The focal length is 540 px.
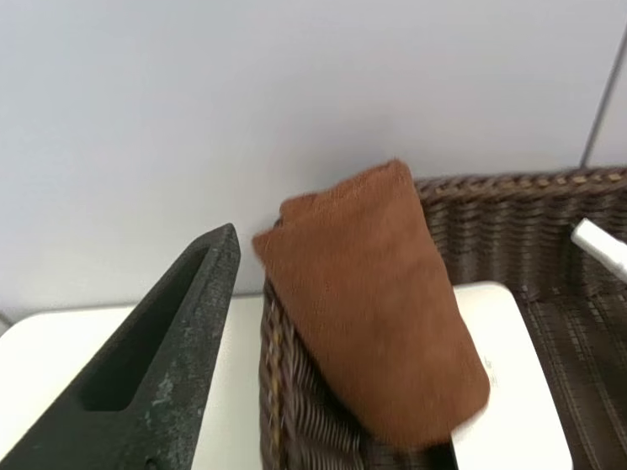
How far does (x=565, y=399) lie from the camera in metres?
0.313

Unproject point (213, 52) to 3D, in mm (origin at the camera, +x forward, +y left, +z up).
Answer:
(255, 44, 82)

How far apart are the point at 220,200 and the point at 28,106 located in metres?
0.103

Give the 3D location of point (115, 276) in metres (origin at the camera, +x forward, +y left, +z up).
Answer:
(0.390, 0.133, -0.029)

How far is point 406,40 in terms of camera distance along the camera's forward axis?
0.806 feet

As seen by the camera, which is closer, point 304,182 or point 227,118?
point 227,118

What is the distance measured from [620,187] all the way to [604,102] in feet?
0.173

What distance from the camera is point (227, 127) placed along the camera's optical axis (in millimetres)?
287

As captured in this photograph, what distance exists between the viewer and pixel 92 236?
35.6cm

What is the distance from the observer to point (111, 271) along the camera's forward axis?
38.5cm

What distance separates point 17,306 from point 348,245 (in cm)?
28.9

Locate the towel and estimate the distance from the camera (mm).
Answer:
[371, 303], 248 mm

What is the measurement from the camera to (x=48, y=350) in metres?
0.400

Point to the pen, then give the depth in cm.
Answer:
(605, 251), 28.8 cm

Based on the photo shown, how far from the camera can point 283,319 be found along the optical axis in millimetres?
267

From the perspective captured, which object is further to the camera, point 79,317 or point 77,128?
point 79,317

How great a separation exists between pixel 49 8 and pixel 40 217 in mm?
139

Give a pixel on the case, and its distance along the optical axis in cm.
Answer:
(516, 412), 28.2 cm

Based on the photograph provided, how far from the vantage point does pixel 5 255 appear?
0.372 meters

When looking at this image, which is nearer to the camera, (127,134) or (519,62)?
(519,62)
